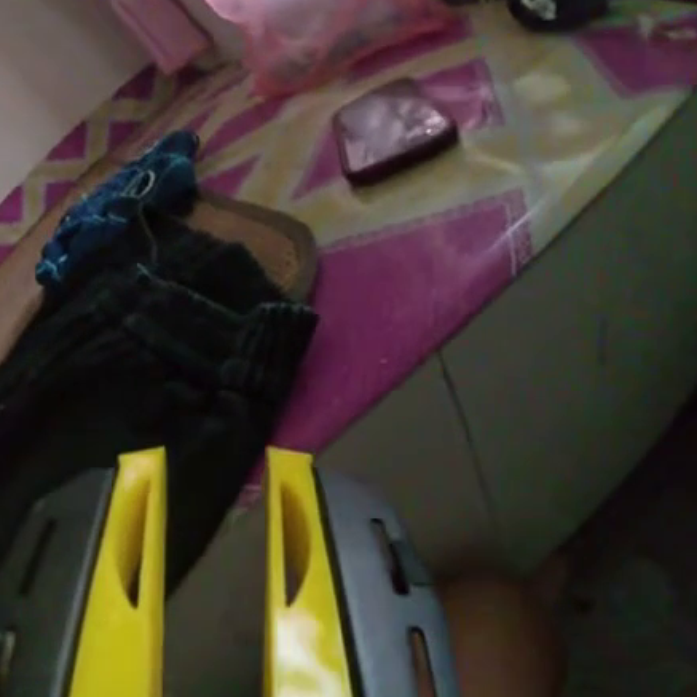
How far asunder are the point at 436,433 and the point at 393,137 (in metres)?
0.268

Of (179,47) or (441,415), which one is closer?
(441,415)

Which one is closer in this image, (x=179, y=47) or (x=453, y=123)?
(x=453, y=123)

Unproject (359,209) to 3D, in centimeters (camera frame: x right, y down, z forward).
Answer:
(1.3, -11.5, 38.2)

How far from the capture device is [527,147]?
350mm

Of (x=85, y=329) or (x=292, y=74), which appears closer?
(x=85, y=329)

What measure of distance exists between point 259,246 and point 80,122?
6.867 ft

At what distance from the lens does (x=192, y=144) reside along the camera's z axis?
71.9 cm

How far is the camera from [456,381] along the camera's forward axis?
0.311m

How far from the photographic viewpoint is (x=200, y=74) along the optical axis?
6.583 feet

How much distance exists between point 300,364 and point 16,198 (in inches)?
88.97

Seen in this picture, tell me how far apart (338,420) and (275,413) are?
42 millimetres

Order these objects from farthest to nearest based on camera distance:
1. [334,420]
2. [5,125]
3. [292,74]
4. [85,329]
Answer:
[5,125] > [292,74] > [85,329] > [334,420]

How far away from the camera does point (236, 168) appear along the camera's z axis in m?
0.607

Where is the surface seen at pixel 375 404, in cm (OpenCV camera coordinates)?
(1.7, 3.2, 27.3)

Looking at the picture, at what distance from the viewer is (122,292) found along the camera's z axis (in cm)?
37.0

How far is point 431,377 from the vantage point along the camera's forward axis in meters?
0.292

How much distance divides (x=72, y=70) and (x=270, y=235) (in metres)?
2.147

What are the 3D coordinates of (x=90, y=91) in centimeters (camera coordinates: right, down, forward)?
(-110.9, -130.5, 179.7)

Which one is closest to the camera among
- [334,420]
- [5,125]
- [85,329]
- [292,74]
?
[334,420]

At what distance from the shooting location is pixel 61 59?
5.462 feet

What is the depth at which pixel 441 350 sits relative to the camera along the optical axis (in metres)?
0.284

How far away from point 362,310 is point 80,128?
7.324ft
